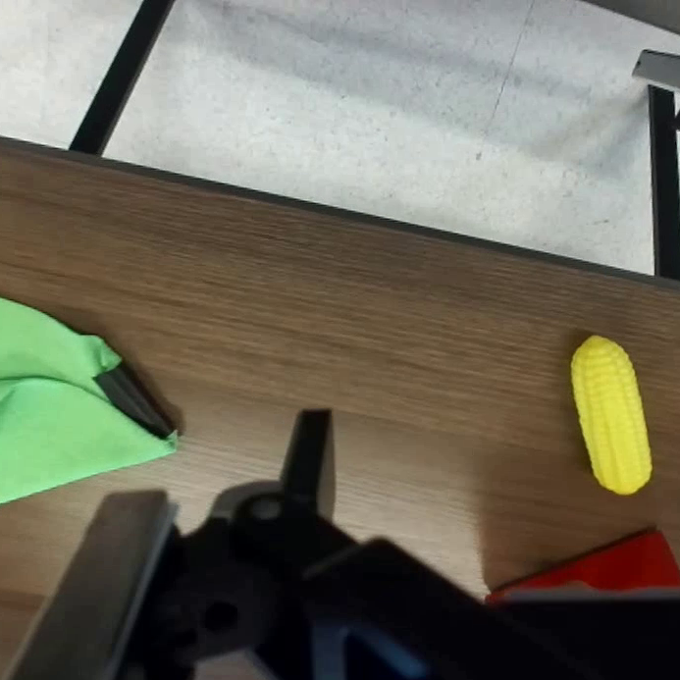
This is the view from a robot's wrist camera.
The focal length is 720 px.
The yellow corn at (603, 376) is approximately 3 centimetres in width.
